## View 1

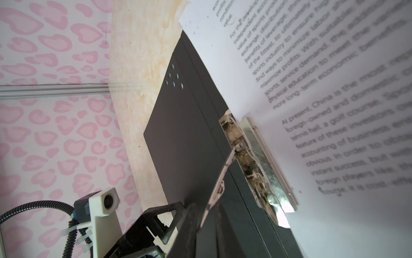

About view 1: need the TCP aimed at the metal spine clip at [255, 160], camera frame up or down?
up

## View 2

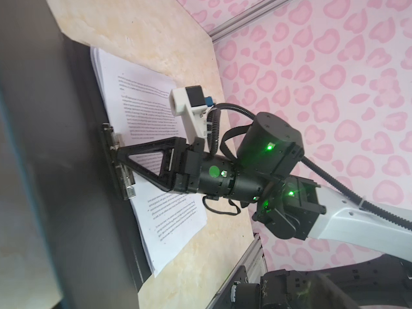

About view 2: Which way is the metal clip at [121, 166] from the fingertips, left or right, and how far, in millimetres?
left 106

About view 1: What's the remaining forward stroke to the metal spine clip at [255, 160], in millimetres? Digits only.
32

